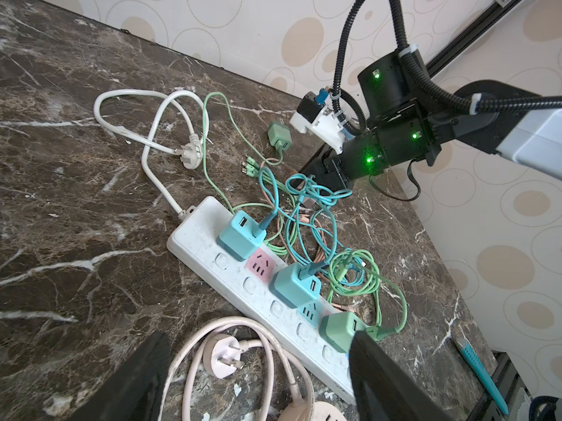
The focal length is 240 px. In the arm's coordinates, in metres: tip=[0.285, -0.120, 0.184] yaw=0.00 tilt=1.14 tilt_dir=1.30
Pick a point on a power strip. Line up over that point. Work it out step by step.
Power strip: pixel (194, 233)
Where the gripper would land: (161, 368)
Offset right in the image ≈ 0.003 m
Offset up in the image ≈ 0.118 m
Image right, in the arm's axes = (cos(yaw), sin(yaw)) = (cos(0.00), sin(0.00)) = (1.000, 0.000)
Image up, in the arm's axes = (-sin(yaw), cos(yaw)) = (0.000, 1.000)
Move = offset right · image right + offset up · image up = 0.003 · (1.000, 0.000) + 0.118 · (0.000, 1.000) = (0.003, 0.118) m
Goal = tip + move = (0.285, -0.120) + (0.003, 0.118) = (0.288, -0.002) m
Distance to move = √(0.003² + 0.118²) = 0.118 m
Lined up to begin with (within 0.02 m)? 0.118 ≥ 0.02, so no
